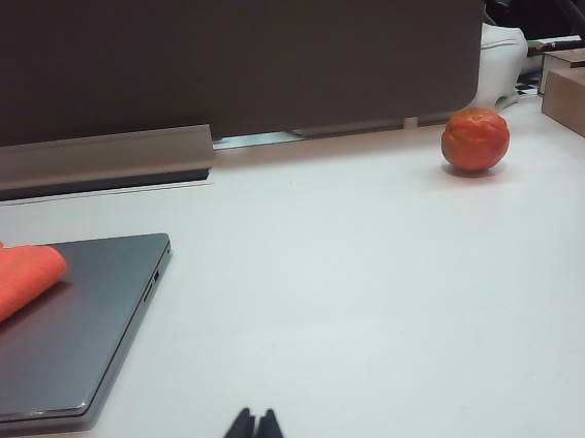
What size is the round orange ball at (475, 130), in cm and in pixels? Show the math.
Physical size: about 7.5 cm
Opposite edges: (475, 107), (475, 170)
Apparent size = 170 - 107 = 63 px
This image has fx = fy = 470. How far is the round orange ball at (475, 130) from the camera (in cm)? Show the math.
Distance from the camera = focal length * physical size / apparent size = 470 * 7.5 / 63 = 56.0 cm
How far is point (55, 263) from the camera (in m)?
0.406
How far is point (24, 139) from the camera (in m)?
0.752
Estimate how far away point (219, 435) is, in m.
0.281
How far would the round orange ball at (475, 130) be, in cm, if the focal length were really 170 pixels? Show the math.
Distance from the camera = focal length * physical size / apparent size = 170 * 7.5 / 63 = 20.2 cm
